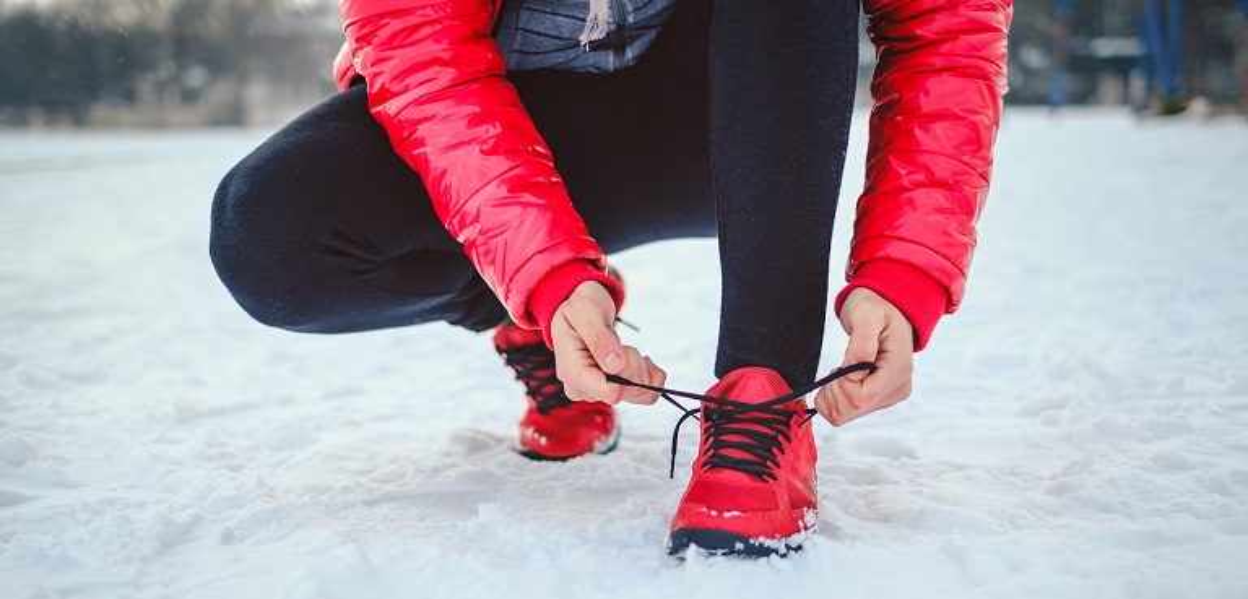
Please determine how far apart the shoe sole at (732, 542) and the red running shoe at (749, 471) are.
about 53mm

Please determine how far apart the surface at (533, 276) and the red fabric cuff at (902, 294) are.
about 258mm

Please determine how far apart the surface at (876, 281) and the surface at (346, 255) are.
about 432mm

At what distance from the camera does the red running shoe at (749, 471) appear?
about 865mm

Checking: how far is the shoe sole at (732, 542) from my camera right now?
about 844mm

